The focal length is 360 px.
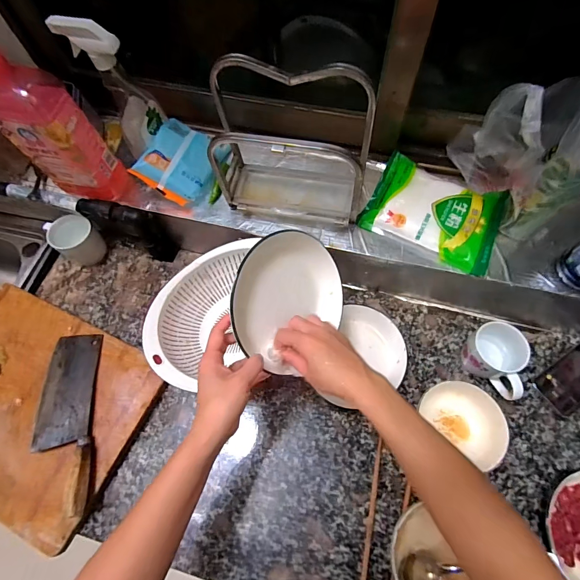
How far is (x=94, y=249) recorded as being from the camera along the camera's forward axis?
72.0 cm

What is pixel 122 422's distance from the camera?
0.581 metres

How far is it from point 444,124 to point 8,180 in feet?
2.496

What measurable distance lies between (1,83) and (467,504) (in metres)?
0.708

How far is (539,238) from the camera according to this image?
0.553 metres

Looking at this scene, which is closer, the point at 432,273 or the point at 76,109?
the point at 76,109

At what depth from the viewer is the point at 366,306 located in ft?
2.136

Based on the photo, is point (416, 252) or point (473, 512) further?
point (416, 252)

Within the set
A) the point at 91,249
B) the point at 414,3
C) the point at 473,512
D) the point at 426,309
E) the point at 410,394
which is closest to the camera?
the point at 473,512

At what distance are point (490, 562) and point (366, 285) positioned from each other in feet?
1.474

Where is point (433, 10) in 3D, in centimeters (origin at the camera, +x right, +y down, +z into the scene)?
(16.8, -32.8, 40.4)

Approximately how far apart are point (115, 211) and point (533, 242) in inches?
27.10

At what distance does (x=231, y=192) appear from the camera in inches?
22.76

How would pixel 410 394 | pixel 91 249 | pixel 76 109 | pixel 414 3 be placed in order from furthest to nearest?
pixel 91 249 → pixel 410 394 → pixel 76 109 → pixel 414 3

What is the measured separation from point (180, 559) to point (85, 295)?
0.474m

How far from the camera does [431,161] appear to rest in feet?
1.998

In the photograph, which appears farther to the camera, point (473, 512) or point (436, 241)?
point (436, 241)

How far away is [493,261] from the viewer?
55.0 cm

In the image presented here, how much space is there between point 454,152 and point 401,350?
1.111ft

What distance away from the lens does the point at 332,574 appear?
0.499 m

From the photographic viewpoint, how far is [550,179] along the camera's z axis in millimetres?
432

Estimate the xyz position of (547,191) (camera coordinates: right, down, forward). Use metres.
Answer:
(0.327, -0.126, 0.442)

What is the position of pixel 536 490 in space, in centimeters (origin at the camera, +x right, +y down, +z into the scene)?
(36.3, 29.2, 52.5)
